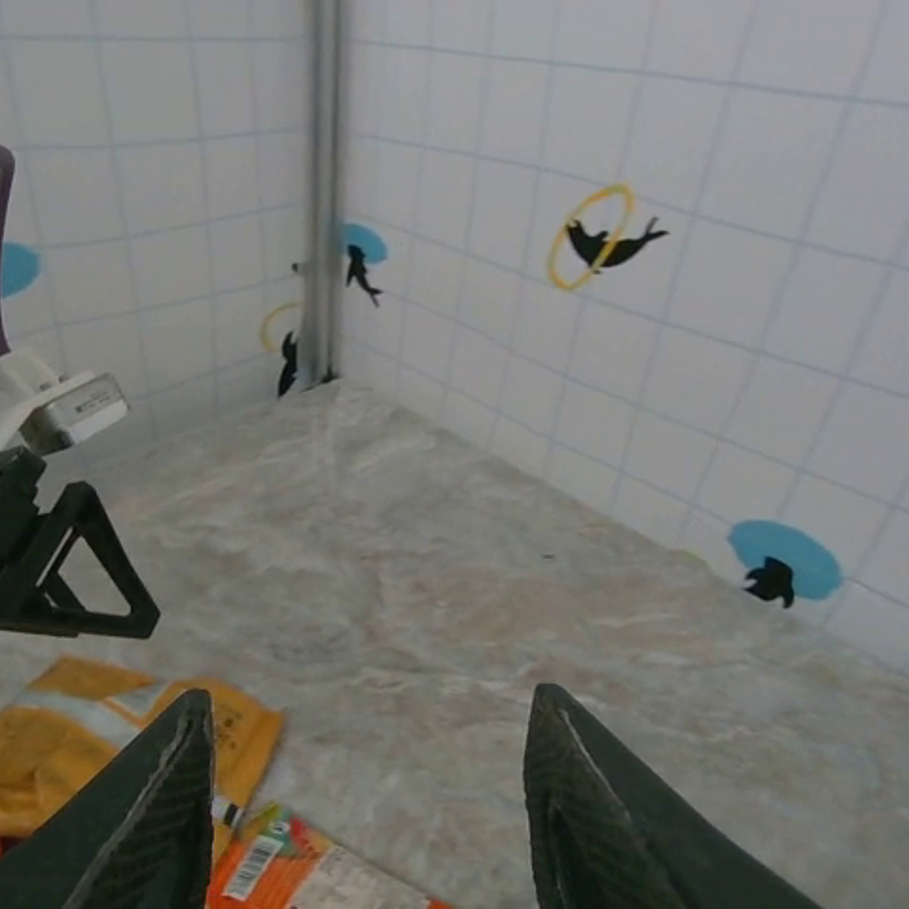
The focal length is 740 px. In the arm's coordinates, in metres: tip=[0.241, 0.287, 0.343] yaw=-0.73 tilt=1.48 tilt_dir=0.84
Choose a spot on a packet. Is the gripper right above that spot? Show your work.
Packet: at (281, 866)
Where the gripper would land: below the picture
Gap right in the picture ≈ -0.038 m
Gap up in the picture ≈ 0.153 m
Picture right, in the arm's axes = (cos(yaw), sin(yaw)) = (cos(-0.73), sin(-0.73)) = (0.745, -0.667)
Picture up, in the arm's axes = (-sin(yaw), cos(yaw)) = (0.667, 0.745)
Move = gap right × picture right + gap up × picture up = -0.038 × (0.745, -0.667) + 0.153 × (0.667, 0.745) = (0.074, 0.139) m
New position = tip + move = (0.241, 0.287) + (0.074, 0.139) = (0.315, 0.426) m
Distance to move = √(0.074² + 0.139²) = 0.157 m
Lined up (within 0.02 m)? 0.157 ≥ 0.02, so no
